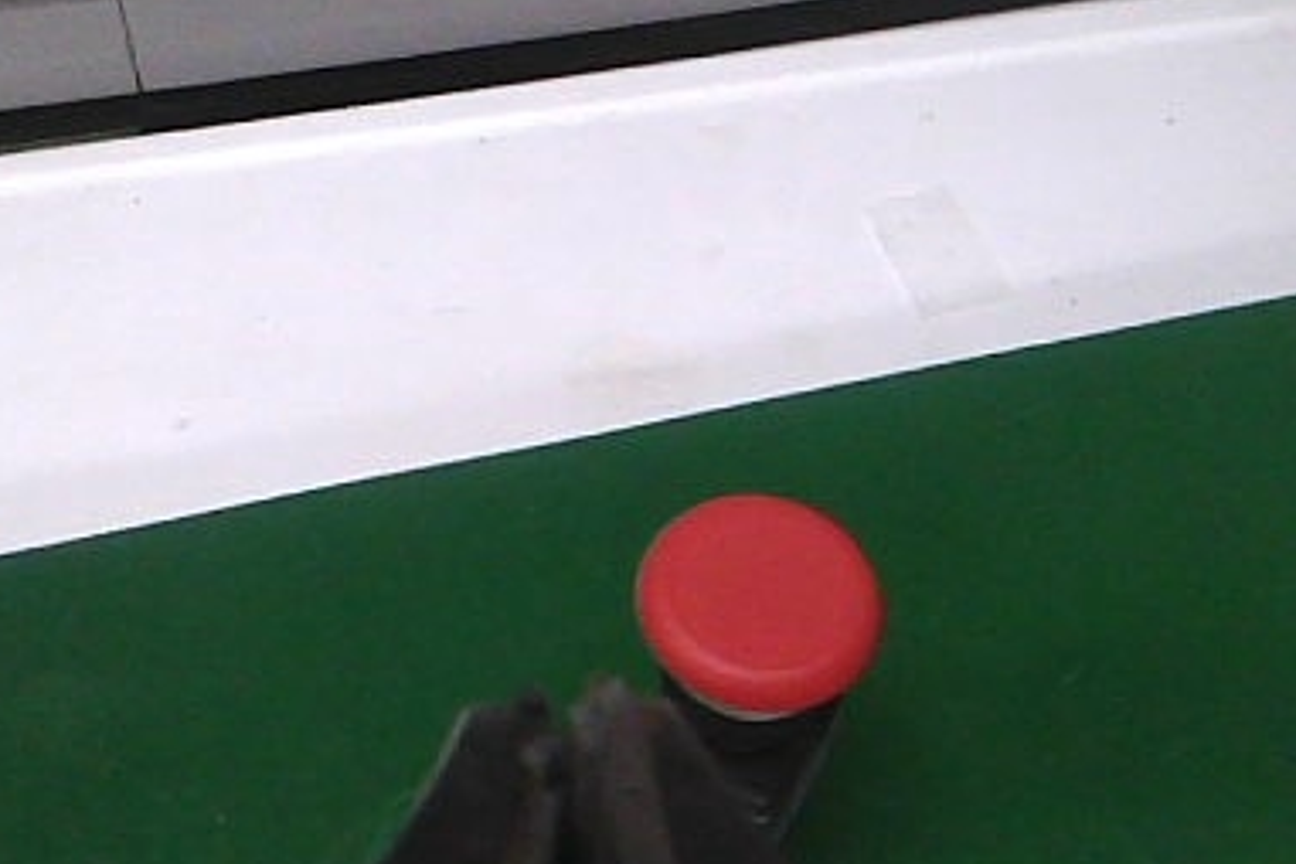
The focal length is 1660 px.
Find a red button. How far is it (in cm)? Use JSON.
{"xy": [760, 610], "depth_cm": 24.4}
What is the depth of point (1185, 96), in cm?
53.3
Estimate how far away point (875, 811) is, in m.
0.313
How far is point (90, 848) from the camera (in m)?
0.308
